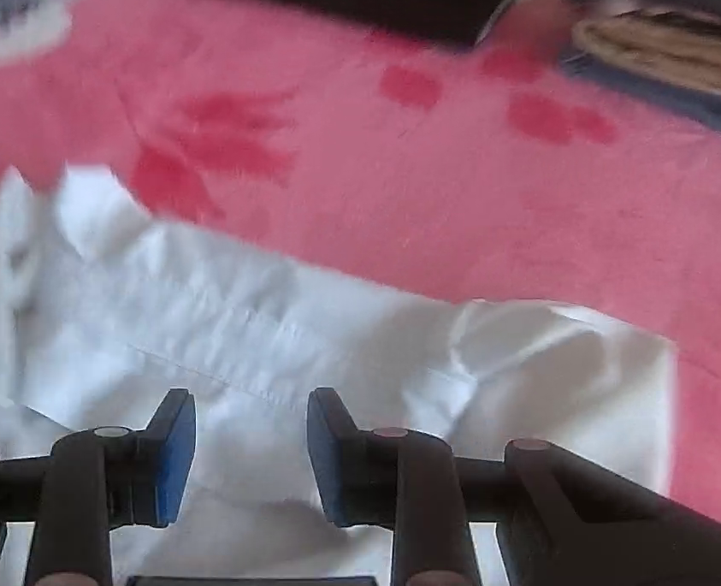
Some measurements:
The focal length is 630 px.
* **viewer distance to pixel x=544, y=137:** 14.4in
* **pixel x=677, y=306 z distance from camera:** 11.1in
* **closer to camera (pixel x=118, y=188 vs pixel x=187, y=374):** pixel x=187, y=374
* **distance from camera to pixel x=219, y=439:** 8.9in
